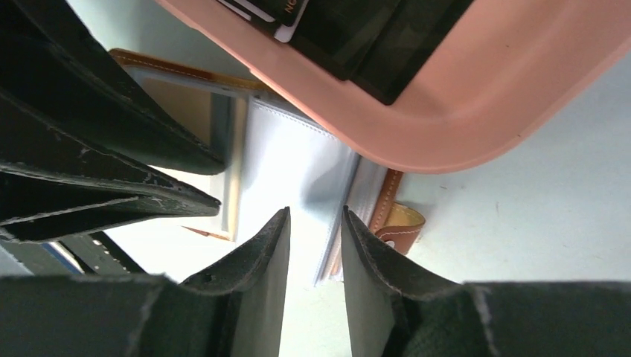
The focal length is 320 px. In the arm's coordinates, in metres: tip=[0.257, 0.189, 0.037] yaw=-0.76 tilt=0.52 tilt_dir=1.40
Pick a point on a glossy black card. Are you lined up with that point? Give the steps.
Glossy black card: at (421, 22)
Where the gripper would land: (321, 204)
Offset right in the picture ≈ 0.035 m
Offset up in the picture ≈ 0.080 m
Picture right, in the arm's axes = (cos(yaw), sin(yaw)) = (cos(-0.76), sin(-0.76)) = (0.725, -0.689)
Picture up, in the arm's axes = (-sin(yaw), cos(yaw)) = (0.689, 0.725)
Move = offset right · picture right + offset up · picture up = 0.035 · (0.725, -0.689) + 0.080 · (0.689, 0.725) = (0.080, 0.034) m
Goal = tip + move = (0.257, 0.189) + (0.080, 0.034) = (0.337, 0.223) m
Length of the move = √(0.080² + 0.034²) = 0.087 m
Lined up (within 0.02 m)? 0.087 ≥ 0.02, so no
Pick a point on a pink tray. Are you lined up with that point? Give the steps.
Pink tray: at (524, 51)
Where the gripper would land: (321, 204)
Offset right in the picture ≈ 0.073 m
Offset up in the picture ≈ 0.072 m
Picture right, in the arm's axes = (cos(yaw), sin(yaw)) = (cos(-0.76), sin(-0.76)) = (0.725, -0.689)
Picture up, in the arm's axes = (-sin(yaw), cos(yaw)) = (0.689, 0.725)
Move = offset right · picture right + offset up · picture up = 0.073 · (0.725, -0.689) + 0.072 · (0.689, 0.725) = (0.103, 0.002) m
Goal = tip + move = (0.257, 0.189) + (0.103, 0.002) = (0.360, 0.191) m
Length of the move = √(0.103² + 0.002²) = 0.103 m
Lined up (within 0.02 m)? 0.103 ≥ 0.02, so no
